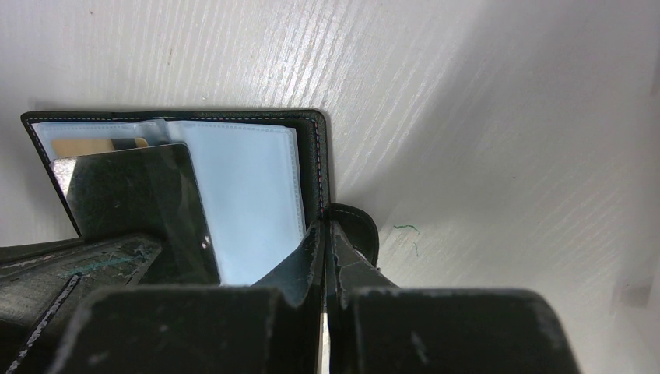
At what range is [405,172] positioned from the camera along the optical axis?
13.3 cm

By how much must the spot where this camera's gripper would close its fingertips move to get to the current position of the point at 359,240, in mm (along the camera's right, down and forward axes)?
(15, 6, 1)

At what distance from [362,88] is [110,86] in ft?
0.388

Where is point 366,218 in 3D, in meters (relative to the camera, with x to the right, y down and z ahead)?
(0.016, 0.013, 0.146)

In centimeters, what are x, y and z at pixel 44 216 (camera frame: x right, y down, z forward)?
(-18.1, 1.8, 21.3)

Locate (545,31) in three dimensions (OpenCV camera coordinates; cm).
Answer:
(6.6, -4.7, 10.1)

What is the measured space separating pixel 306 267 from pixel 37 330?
0.145 metres

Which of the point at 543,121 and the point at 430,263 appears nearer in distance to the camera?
the point at 543,121

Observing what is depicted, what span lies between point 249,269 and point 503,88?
0.459 feet

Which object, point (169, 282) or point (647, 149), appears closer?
point (647, 149)

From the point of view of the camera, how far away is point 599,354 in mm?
146

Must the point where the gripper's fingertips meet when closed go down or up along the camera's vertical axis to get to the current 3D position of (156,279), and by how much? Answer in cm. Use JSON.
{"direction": "down", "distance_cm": 3.1}

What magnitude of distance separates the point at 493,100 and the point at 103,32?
0.159 m

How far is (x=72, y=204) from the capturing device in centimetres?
16.8

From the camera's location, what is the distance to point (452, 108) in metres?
0.118

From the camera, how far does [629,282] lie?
0.128 meters

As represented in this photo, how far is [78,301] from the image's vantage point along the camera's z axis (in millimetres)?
155

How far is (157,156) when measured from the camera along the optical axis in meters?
0.153

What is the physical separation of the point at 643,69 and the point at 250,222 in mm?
152

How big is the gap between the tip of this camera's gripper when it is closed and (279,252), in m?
0.031

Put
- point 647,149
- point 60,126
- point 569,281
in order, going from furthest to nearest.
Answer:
point 60,126
point 569,281
point 647,149

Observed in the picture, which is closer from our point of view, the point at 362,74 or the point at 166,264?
the point at 362,74

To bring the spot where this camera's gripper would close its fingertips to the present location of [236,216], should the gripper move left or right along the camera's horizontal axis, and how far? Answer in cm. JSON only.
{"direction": "left", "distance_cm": 4.3}

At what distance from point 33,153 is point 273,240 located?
151 millimetres

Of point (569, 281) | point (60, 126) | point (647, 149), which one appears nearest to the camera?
point (647, 149)

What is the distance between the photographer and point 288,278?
8.3 cm

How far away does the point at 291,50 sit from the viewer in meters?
0.124
